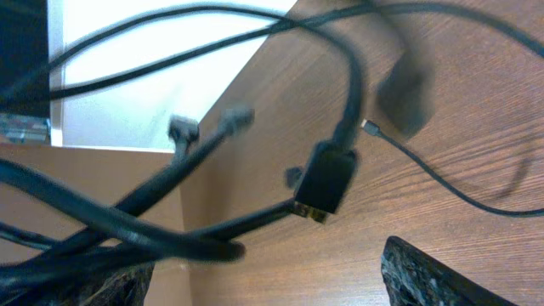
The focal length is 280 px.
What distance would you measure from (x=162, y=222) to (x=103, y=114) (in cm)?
40.3

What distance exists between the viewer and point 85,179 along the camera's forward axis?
86.9 cm

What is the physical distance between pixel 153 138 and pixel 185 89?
0.994ft

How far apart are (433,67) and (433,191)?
15.1 cm

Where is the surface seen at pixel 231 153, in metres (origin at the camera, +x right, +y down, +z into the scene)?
(-0.100, 0.005, 0.725)

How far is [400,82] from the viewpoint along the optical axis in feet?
1.203

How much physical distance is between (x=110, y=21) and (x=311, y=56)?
1.234 feet

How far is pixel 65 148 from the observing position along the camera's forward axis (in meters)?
0.877

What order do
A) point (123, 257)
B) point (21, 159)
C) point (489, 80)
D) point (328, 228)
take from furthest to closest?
1. point (21, 159)
2. point (328, 228)
3. point (489, 80)
4. point (123, 257)

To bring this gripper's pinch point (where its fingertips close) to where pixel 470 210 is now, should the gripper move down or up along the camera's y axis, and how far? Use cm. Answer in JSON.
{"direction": "down", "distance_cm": 2.9}

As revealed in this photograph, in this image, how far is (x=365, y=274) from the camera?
398 millimetres

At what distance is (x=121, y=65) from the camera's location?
1.994 feet

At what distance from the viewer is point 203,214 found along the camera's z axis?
85.0cm

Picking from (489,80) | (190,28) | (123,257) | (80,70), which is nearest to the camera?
(123,257)

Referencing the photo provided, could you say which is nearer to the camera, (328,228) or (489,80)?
(489,80)

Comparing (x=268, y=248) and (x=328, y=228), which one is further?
(x=268, y=248)

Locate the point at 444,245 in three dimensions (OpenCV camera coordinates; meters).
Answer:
(0.202, 0.108, 0.317)

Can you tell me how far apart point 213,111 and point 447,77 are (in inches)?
24.63

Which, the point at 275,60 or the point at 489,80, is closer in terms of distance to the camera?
the point at 489,80

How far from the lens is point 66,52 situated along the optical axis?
1.812 feet

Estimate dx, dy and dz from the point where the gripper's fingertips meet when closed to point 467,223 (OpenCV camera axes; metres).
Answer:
(0.217, 0.044, 0.205)

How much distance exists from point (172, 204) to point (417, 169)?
2.800ft

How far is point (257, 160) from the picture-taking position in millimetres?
629

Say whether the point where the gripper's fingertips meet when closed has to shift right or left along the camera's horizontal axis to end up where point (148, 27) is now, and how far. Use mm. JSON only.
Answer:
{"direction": "left", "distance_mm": 236}

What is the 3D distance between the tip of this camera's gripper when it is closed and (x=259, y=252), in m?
0.545

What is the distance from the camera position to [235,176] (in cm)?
70.3

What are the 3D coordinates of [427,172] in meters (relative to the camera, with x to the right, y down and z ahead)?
(0.193, 0.026, 0.334)
